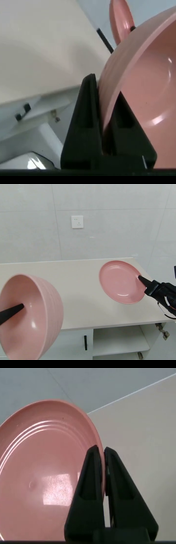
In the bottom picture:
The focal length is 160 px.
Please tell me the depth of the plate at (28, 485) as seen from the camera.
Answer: 15.8 centimetres
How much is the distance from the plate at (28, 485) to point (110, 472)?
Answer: 10.0 centimetres
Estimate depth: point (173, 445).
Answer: 34.7 centimetres
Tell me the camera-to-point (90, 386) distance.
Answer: 65.7 centimetres
